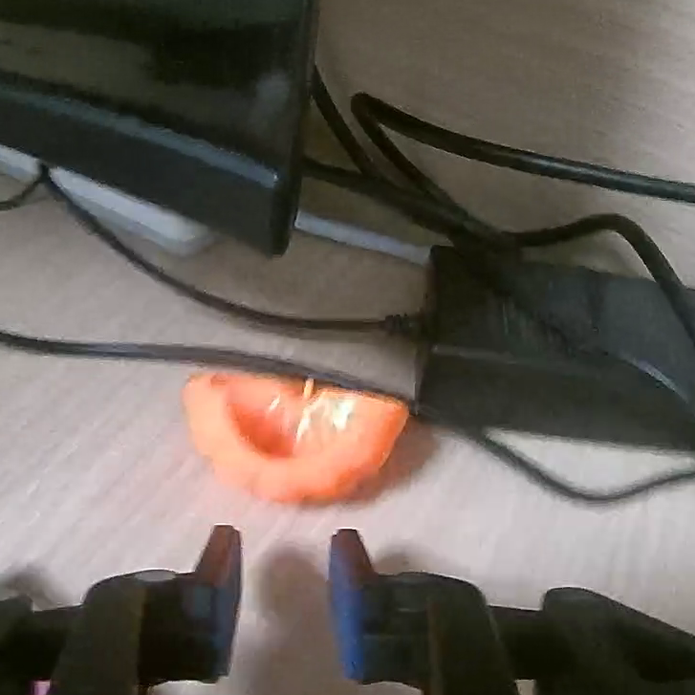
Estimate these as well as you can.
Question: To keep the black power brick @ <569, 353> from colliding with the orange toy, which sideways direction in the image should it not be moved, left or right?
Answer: Left.

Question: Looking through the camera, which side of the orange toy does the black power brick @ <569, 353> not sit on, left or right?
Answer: Left.

